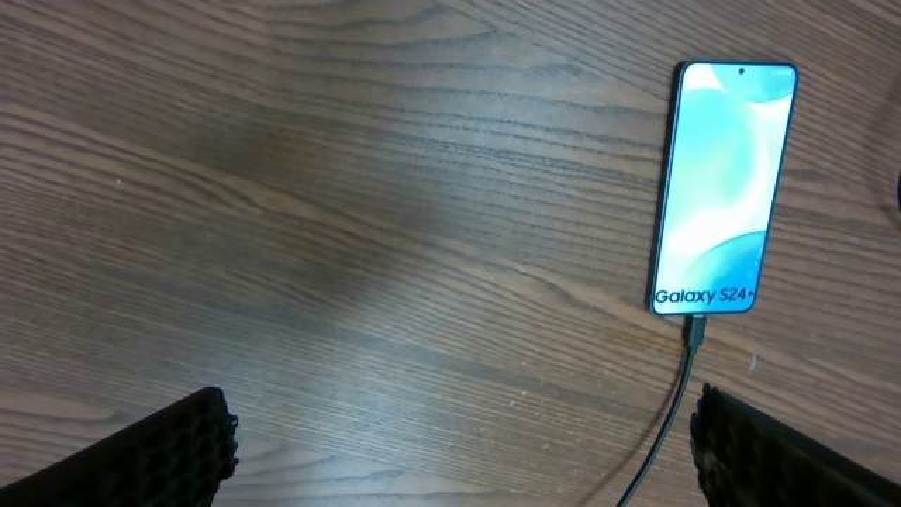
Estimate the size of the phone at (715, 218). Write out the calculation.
Actual size ≈ 15.6 cm
Edges: (701, 313), (740, 63)
Size in pixels = √((740 − 701)² + (313 − 63)²) = 253 px
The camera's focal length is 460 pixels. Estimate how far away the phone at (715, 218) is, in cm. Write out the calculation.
Distance = focal length × actual size / size in pixels = 460 × 15.6 / 253 = 28.4 cm
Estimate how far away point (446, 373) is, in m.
0.301
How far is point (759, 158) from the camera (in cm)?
28.0
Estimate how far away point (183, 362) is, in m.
0.276
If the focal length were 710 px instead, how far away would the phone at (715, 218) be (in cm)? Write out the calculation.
Distance = focal length × actual size / size in pixels = 710 × 15.6 / 253 = 43.8 cm
